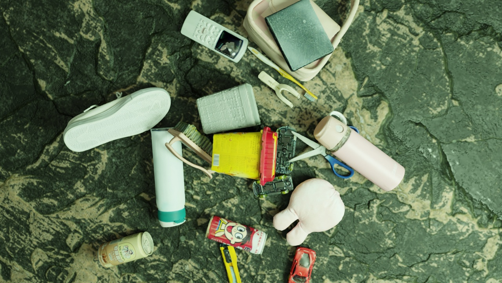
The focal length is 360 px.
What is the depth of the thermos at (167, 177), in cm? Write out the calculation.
Edges: (165, 128), (172, 226)
Physical span across the line of sight ~ 22.4 cm
Apparent span = sqrt((172 - 165)**2 + (226 - 128)**2) = 98 px
Depth = focal length * physical span / apparent span = 360 * 22.4 / 98 = 82.3 cm
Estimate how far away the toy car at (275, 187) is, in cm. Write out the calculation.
Edges: (252, 190), (292, 182)
Physical span across the line of sight ~ 9.1 cm
Apparent span = sqrt((292 - 252)**2 + (190 - 182)**2) = 41 px
Depth = focal length * physical span / apparent span = 360 * 9.1 / 41 = 79.9 cm
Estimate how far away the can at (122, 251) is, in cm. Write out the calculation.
Edges: (98, 258), (153, 241)
Physical span across the line of sight ~ 13.5 cm
Apparent span = sqrt((153 - 98)**2 + (258 - 241)**2) = 58 px
Depth = focal length * physical span / apparent span = 360 * 13.5 / 58 = 83.8 cm
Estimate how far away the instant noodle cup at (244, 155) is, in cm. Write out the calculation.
Edges: (212, 155), (276, 155)
Physical span across the line of sight ~ 13.2 cm
Apparent span = 276 - 212 = 64 px
Depth = focal length * physical span / apparent span = 360 * 13.2 / 64 = 74.2 cm
